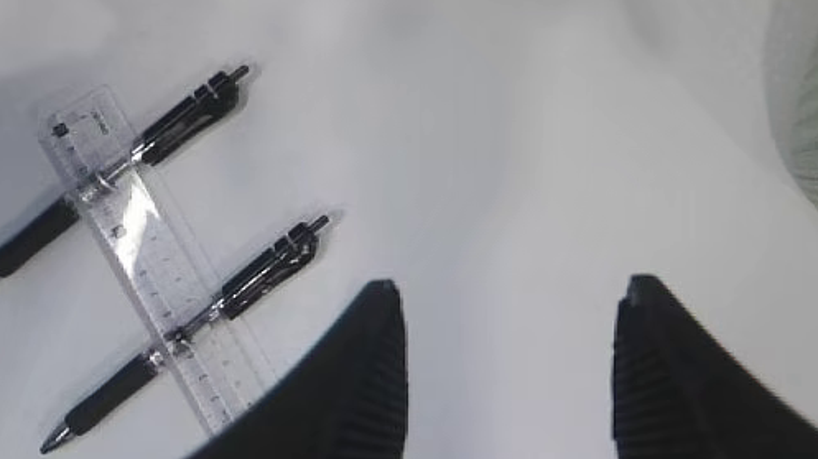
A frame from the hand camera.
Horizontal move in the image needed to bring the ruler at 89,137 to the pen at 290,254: right.
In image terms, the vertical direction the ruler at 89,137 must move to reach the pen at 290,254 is down.
